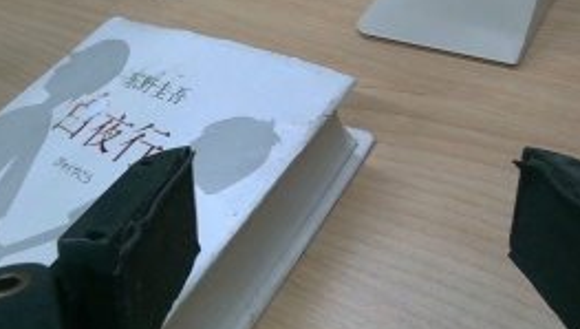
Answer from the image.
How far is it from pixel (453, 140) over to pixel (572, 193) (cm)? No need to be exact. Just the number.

12

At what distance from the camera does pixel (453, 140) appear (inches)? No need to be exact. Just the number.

7

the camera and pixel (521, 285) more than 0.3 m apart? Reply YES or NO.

NO

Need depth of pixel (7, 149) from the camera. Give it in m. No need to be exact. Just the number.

0.20

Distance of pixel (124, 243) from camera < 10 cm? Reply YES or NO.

YES

